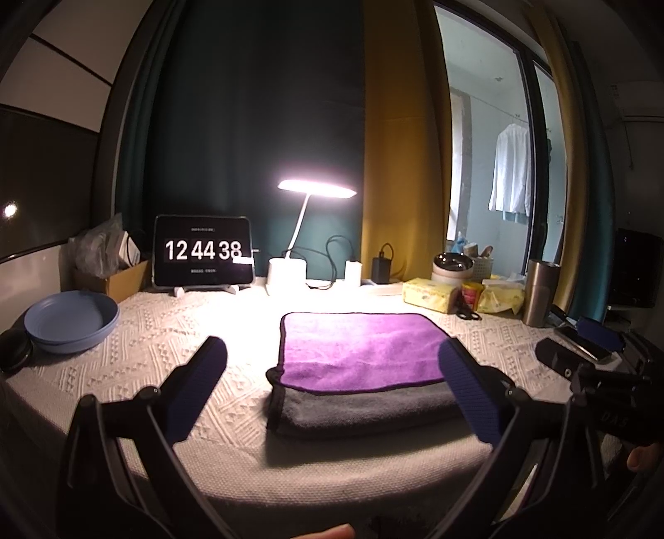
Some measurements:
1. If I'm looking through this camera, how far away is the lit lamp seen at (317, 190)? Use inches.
19.5 in
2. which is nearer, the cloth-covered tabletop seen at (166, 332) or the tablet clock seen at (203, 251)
the cloth-covered tabletop
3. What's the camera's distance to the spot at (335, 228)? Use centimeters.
66.4 cm
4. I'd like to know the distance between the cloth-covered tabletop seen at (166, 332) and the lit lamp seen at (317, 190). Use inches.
15.1 in
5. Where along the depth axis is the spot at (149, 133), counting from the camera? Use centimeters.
48.7 cm
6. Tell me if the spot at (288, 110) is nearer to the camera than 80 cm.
yes
